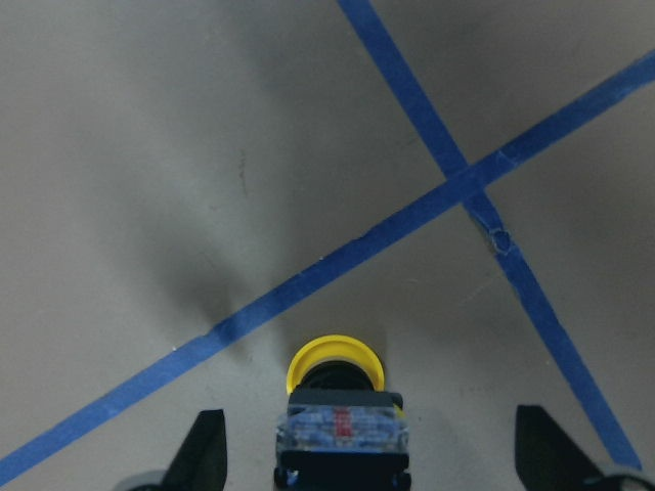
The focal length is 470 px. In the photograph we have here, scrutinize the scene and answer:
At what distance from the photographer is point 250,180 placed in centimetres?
18.3

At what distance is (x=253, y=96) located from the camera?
0.585ft

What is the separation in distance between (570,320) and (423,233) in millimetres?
71

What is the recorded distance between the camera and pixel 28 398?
19.3 centimetres

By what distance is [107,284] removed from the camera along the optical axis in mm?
187

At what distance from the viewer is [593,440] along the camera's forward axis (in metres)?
0.200

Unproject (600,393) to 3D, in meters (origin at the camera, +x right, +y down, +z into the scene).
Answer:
(0.112, 0.061, 0.197)

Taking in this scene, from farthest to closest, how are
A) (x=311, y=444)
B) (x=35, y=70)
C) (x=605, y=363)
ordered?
(x=605, y=363) → (x=35, y=70) → (x=311, y=444)

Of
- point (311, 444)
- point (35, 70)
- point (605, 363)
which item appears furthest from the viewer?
point (605, 363)

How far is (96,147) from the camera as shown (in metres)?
0.180

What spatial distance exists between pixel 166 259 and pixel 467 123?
0.128 metres

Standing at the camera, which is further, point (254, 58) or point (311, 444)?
point (254, 58)

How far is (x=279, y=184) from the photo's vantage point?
0.600 ft

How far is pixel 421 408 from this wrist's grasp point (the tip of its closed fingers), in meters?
0.045

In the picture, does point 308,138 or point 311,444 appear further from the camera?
point 308,138

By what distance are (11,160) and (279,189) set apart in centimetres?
10.2

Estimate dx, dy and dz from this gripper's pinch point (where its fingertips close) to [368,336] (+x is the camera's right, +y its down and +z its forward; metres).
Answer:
(0.003, -0.022, 0.032)

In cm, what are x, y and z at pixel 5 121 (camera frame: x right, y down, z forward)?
(-12.2, -4.8, 17.8)

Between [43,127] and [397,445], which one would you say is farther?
[43,127]

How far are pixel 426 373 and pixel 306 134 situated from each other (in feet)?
0.353

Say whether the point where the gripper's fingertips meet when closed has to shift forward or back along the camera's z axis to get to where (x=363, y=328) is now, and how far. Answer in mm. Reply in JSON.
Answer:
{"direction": "forward", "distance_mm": 31}

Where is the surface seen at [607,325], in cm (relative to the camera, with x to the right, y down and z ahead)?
(11.3, 3.2, 19.3)

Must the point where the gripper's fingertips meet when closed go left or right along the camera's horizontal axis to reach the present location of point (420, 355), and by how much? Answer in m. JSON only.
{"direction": "right", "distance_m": 0.024}

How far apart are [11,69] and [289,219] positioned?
0.117 meters

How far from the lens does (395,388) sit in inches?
7.71

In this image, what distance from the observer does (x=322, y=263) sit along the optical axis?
0.615 feet

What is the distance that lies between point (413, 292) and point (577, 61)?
4.21 inches
